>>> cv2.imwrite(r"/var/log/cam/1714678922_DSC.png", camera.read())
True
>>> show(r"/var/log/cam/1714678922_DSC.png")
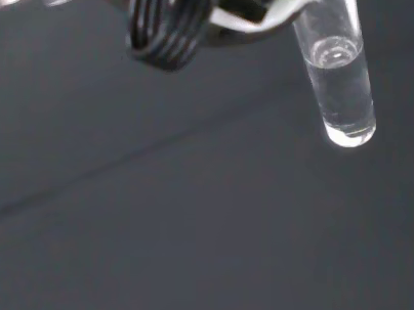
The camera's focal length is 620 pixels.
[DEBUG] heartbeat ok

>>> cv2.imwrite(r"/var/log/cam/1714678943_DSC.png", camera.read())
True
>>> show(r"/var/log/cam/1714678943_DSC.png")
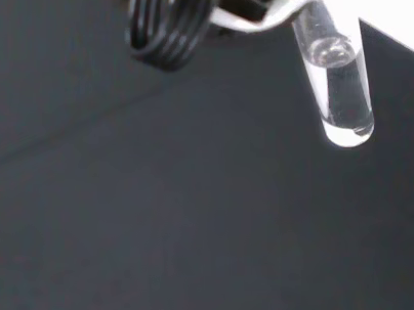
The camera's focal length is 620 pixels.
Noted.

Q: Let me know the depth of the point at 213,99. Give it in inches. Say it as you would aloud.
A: Twenty-three inches.
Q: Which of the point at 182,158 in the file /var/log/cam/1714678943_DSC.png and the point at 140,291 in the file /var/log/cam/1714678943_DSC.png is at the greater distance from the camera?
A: The point at 182,158 in the file /var/log/cam/1714678943_DSC.png.
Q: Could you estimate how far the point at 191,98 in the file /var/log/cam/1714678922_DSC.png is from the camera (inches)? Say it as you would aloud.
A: Twenty-four inches.
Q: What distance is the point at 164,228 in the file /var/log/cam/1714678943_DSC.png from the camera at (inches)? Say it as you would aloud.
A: Nineteen inches.
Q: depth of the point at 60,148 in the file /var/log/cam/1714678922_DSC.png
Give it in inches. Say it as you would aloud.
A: Twenty-three inches.
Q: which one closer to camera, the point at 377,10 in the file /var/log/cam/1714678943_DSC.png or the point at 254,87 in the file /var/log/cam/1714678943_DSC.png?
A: The point at 254,87 in the file /var/log/cam/1714678943_DSC.png.
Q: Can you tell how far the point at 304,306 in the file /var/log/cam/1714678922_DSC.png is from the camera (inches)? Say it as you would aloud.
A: Seventeen inches.
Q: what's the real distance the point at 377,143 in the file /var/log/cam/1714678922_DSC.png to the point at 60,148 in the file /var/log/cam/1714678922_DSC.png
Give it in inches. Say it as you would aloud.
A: Eleven inches.
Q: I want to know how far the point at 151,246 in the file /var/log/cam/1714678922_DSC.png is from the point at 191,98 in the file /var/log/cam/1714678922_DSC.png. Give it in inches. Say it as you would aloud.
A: Seven inches.
